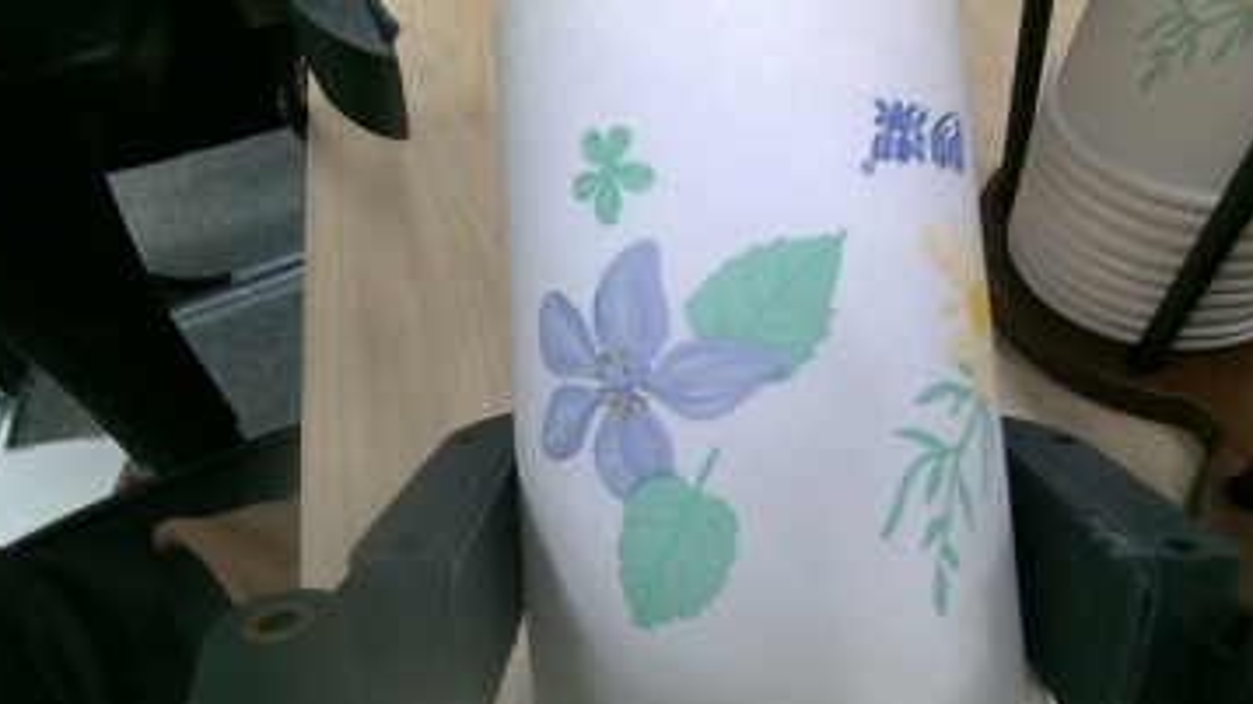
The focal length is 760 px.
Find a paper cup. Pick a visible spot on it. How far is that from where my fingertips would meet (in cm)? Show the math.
Where the fingertips would meet: at (751, 463), depth ~ 11.2 cm
Paper cup: at (782, 691), depth ~ 5.9 cm
Ahead = object depth - fingertip depth = 5.9 - 11.2 = -5.3 cm
Right of the fingertips ~ -0.2 cm
Down from the fingertips ~ 1.5 cm
Total distance = sqrt(ahead**2 + right**2 + down**2) = sqrt((-5.3)**2 + (-0.2)**2 + 1.5**2) = 5.5 cm
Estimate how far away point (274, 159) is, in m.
1.528
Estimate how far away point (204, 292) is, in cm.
132.4
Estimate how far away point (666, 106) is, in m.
0.060
